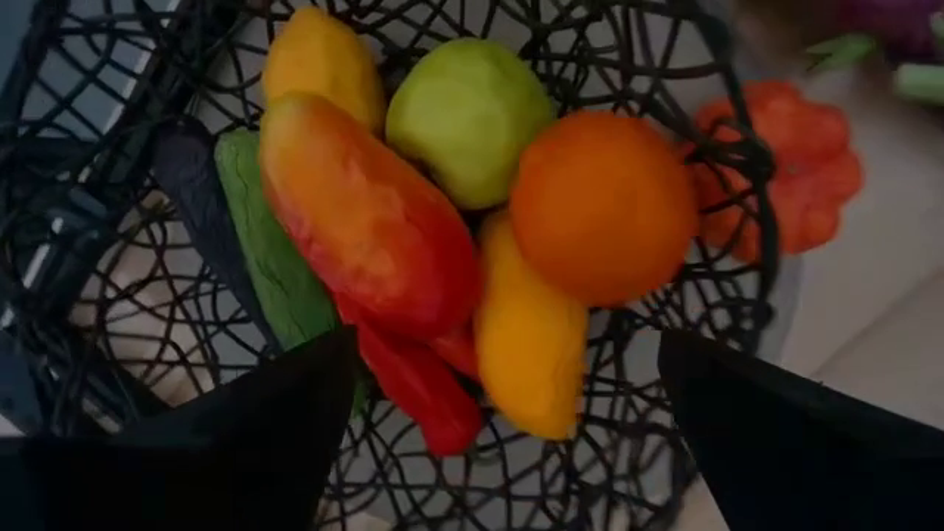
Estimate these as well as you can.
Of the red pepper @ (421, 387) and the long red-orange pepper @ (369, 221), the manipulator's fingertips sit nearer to the long red-orange pepper.
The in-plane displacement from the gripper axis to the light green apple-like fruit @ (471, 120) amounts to 1.2 centimeters left and 4.7 centimeters up.
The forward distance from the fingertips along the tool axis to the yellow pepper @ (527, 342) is 9.3 centimeters.
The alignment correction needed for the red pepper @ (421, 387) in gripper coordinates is 3.7 centimeters left and 8.0 centimeters down.
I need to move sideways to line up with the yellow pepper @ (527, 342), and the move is 1.3 centimeters right.
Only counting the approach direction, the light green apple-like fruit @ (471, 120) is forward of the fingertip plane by 10.5 centimeters.
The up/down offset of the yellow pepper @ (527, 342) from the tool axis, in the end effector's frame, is 4.8 centimeters down.
